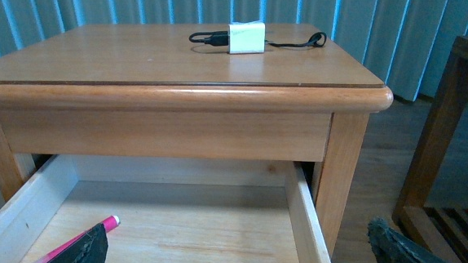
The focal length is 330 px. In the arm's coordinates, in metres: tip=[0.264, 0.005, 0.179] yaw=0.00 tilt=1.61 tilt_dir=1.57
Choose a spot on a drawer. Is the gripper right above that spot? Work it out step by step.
Drawer: at (309, 233)
Spot straight below the gripper: below the picture
Gap right in the picture ≈ 0.092 m
Gap up in the picture ≈ 0.186 m
Picture right, in the arm's axes = (cos(yaw), sin(yaw)) = (cos(0.00), sin(0.00)) = (1.000, 0.000)
Picture up, in the arm's axes = (-sin(yaw), cos(yaw)) = (0.000, 1.000)
Move = gap right × picture right + gap up × picture up = 0.092 × (1.000, 0.000) + 0.186 × (0.000, 1.000) = (0.092, 0.186) m
New position = tip + move = (0.264, 0.005) + (0.092, 0.186) = (0.356, 0.191) m
Length of the move = √(0.092² + 0.186²) = 0.208 m
Lined up (within 0.02 m)? 0.208 ≥ 0.02, so no
